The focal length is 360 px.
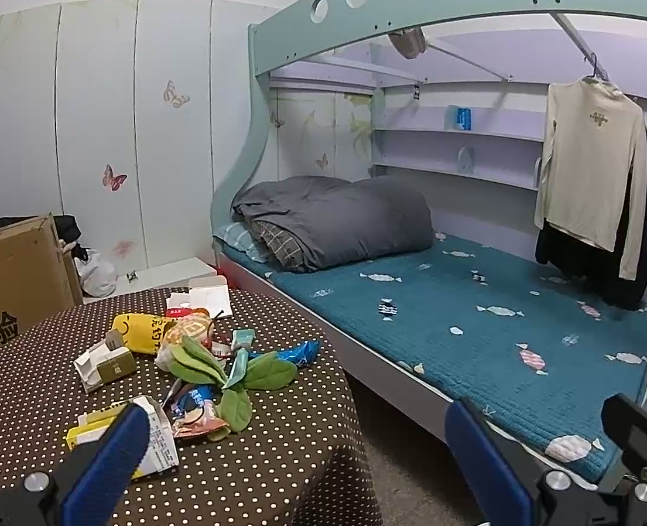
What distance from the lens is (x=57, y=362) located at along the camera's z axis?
39.9 cm

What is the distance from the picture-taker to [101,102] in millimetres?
1343

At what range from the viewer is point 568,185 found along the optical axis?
105.2 centimetres

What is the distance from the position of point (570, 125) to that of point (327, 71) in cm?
144.7

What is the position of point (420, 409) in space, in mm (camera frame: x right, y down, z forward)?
(255, 370, 851)

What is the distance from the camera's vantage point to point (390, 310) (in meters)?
1.167

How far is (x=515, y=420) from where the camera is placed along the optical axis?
0.646 metres

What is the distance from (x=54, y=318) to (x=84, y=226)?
1.154 meters

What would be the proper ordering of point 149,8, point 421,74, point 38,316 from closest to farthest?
point 38,316 < point 149,8 < point 421,74

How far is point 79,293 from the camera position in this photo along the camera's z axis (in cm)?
127.0

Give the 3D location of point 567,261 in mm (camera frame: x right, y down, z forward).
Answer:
(1053, -36, 1300)

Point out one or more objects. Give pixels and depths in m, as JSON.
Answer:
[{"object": "blue wrapper", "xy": [302, 354], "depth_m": 0.414}, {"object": "cardboard box", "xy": [6, 286], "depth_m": 0.751}, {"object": "yellow bag", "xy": [144, 330], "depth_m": 0.423}, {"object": "teal mattress", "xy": [469, 321], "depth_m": 1.085}, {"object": "brown polka-dot cloth", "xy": [188, 509], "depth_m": 0.221}, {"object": "white-yellow carton", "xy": [158, 439], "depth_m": 0.250}]

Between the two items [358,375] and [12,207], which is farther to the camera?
[12,207]

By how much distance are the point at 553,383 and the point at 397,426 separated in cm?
62.6

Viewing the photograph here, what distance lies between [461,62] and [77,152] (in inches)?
80.33

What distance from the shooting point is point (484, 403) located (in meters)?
0.715

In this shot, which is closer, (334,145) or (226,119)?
(226,119)

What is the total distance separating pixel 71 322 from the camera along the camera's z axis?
51.4 centimetres
